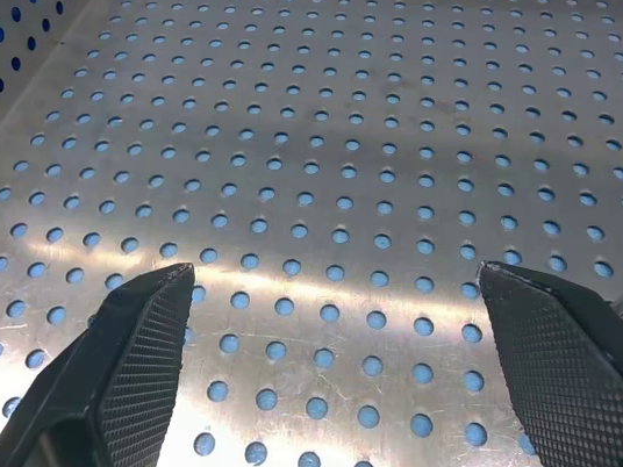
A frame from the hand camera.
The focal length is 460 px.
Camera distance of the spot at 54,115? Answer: Estimated at 22.3 cm.
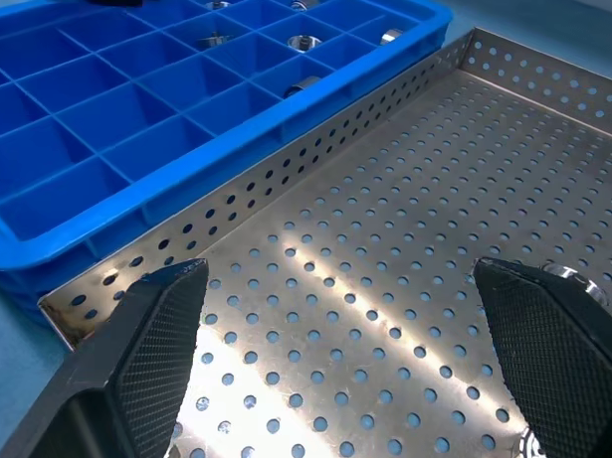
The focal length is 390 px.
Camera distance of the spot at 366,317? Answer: Estimated at 22.6 cm.
